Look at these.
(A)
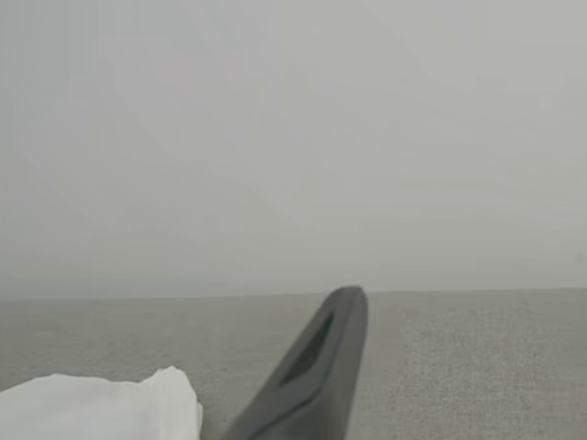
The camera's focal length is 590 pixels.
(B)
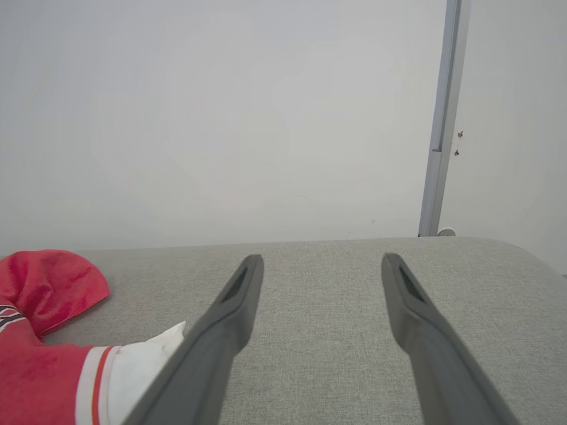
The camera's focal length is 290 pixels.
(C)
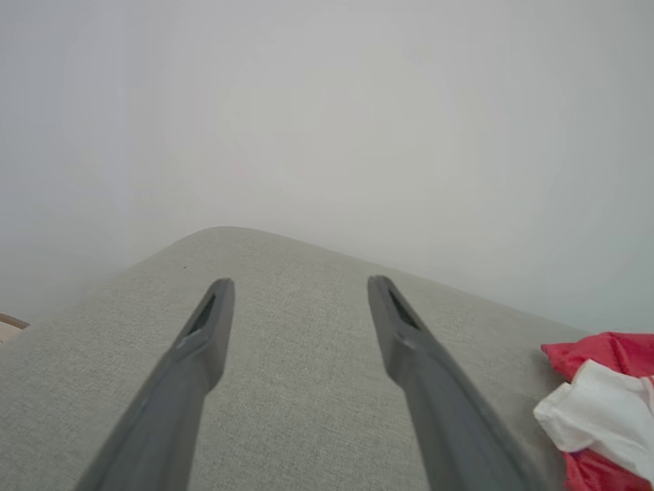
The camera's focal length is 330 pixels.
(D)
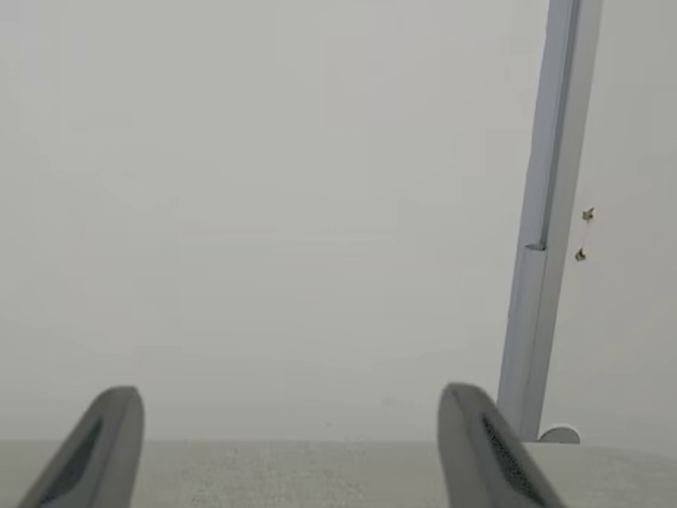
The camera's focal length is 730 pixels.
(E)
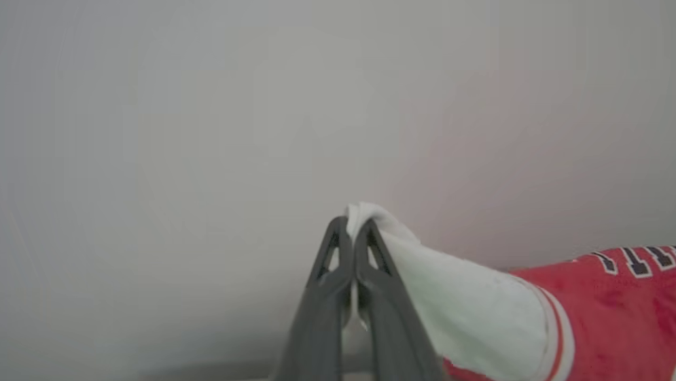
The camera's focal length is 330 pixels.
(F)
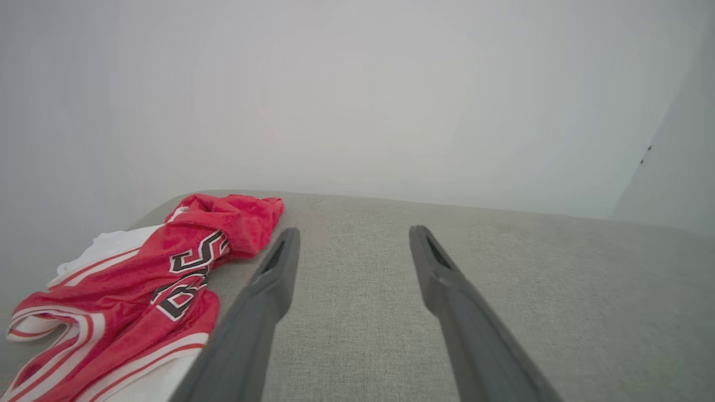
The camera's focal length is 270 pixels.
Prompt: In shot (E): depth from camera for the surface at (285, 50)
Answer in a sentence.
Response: It's 238 millimeters away.

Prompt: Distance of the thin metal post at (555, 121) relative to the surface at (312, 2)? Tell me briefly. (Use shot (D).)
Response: 246 millimeters or so.

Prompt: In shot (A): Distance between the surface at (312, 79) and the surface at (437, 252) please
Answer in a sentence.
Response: It's about 225 millimeters.

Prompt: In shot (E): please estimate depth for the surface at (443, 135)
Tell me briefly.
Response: Depth: 276 millimeters.

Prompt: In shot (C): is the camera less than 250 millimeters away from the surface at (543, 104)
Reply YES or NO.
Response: NO

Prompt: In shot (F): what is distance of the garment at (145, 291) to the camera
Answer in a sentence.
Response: Its depth is about 222 millimeters.

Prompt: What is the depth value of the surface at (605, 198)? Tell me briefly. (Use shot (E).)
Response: About 317 millimeters.

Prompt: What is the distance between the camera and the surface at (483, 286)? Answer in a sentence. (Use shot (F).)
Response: It's about 301 millimeters away.

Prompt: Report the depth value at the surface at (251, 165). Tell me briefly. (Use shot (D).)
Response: 609 millimeters.

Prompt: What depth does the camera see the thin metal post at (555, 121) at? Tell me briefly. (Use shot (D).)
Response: Roughly 684 millimeters from the viewpoint.

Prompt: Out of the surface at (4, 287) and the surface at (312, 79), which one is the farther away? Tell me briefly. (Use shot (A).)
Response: Probably the surface at (4, 287).

